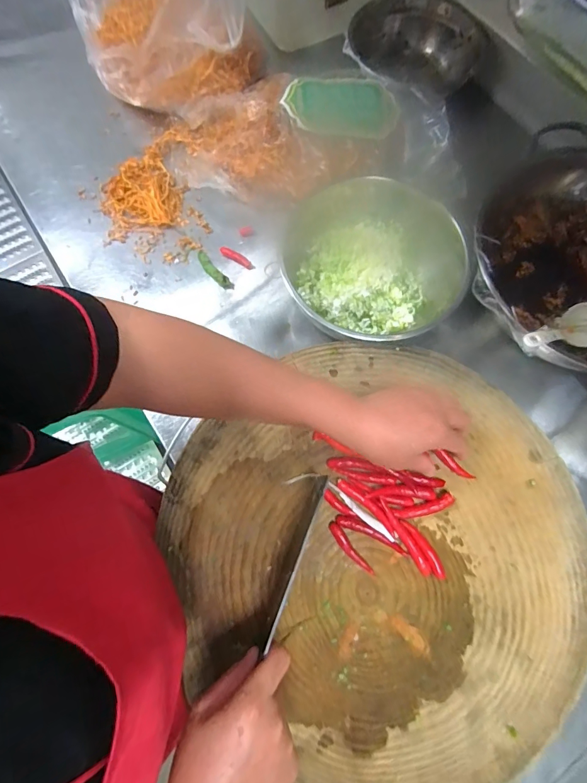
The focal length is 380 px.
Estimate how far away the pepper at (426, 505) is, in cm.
41.7
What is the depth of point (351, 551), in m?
0.402
